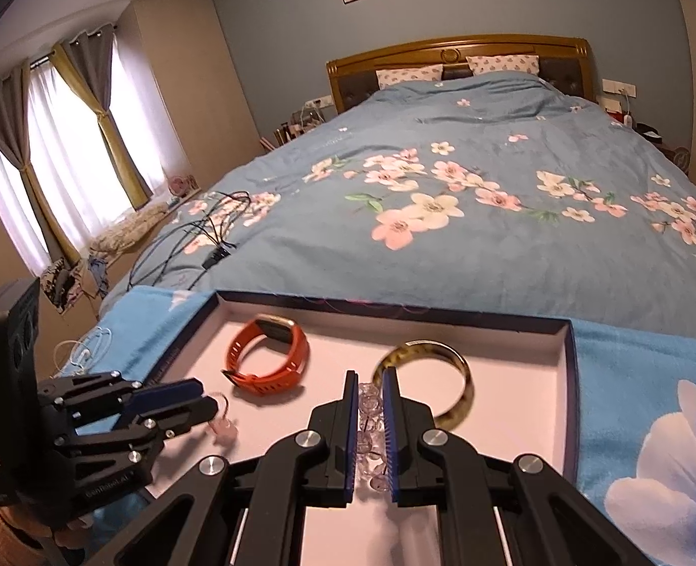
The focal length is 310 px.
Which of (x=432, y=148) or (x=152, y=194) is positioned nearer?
(x=432, y=148)

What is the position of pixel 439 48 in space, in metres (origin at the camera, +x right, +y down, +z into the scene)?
(0.544, -1.516, 1.501)

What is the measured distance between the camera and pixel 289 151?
1229 mm

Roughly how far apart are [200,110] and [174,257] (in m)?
2.037

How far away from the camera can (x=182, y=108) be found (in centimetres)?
191.5

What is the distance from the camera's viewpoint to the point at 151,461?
116 mm

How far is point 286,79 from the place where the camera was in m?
2.159

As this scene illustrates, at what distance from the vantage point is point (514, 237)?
14.71 inches

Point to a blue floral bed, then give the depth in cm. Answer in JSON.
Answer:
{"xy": [467, 166], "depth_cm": 63.1}

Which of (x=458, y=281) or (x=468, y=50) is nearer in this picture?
(x=458, y=281)

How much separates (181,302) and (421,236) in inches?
12.83

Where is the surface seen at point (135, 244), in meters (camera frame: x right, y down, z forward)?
(-1.486, -0.289, 1.789)

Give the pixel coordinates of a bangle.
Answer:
(447, 373)

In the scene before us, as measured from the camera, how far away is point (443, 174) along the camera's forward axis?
1.999 ft

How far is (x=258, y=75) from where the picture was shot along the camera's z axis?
221.0 cm

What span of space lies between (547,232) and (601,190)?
0.289 m

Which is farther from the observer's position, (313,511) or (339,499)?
(313,511)

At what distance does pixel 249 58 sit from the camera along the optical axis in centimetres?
211.3

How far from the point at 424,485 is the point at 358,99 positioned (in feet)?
7.639
